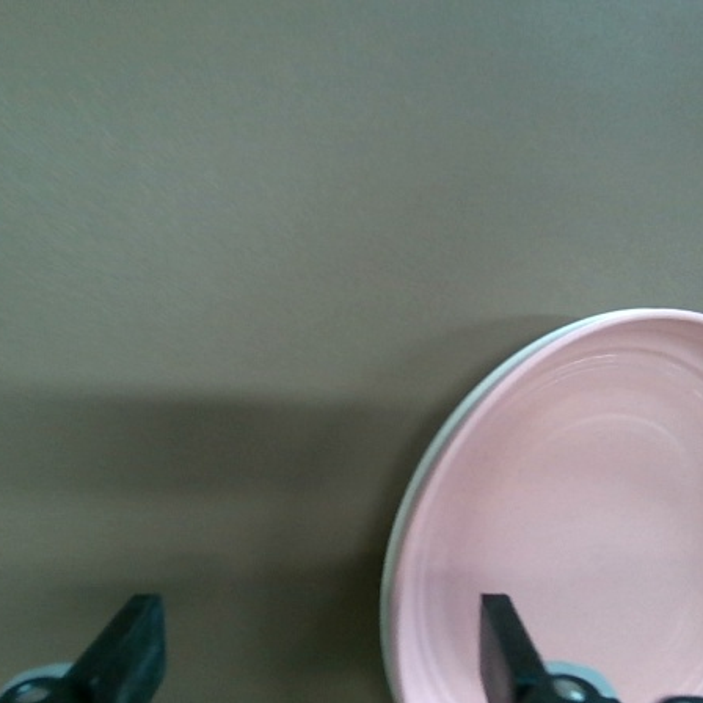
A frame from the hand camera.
Give the end-effector-frame move to the pink plate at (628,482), all three parts. Give it in metres. Answer: 0.116 m to the right, 0.017 m up and 0.075 m forward, relative to the hand.
